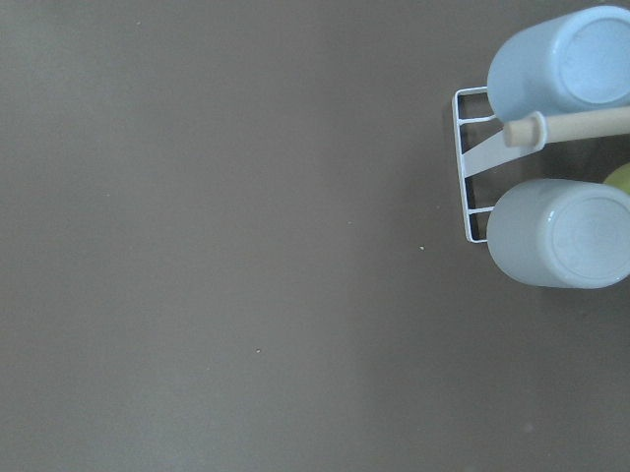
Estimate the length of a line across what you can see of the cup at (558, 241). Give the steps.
Actual span ≈ 6.4 cm
Endpoints: (558, 180), (558, 286)
Apparent span = 286 - 180 = 106 px
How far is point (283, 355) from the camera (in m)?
0.429
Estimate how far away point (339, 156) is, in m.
0.416
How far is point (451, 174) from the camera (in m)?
0.406
